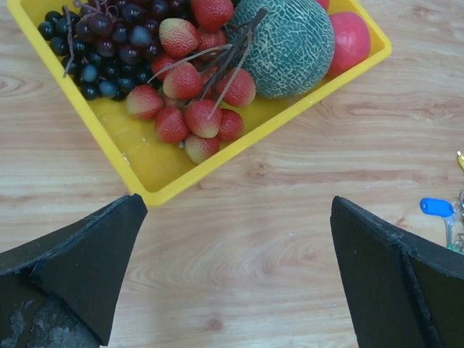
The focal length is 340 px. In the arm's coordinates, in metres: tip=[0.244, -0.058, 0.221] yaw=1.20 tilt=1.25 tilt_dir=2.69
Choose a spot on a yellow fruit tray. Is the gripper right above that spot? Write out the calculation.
Yellow fruit tray: at (157, 171)
Spot straight below the gripper: (181, 250)
Error right in the picture: about -0.031 m
Error up in the picture: about 0.080 m
Picture right, in the arm's axes = (cos(yaw), sin(yaw)) = (cos(1.20), sin(1.20)) = (0.362, 0.932)
Picture up, in the arm's axes = (-sin(yaw), cos(yaw)) = (-0.932, 0.362)
Move = error right * picture right + error up * picture up = -0.031 * (0.362, 0.932) + 0.080 * (-0.932, 0.362) = (-0.086, 0.000) m
New position = tip + move = (0.244, -0.058) + (-0.086, 0.000) = (0.158, -0.058) m
Distance to move = sqrt((-0.086)^2 + 0.000^2) = 0.086 m
Lined up (within 0.02 m)? 0.086 >= 0.02, so no
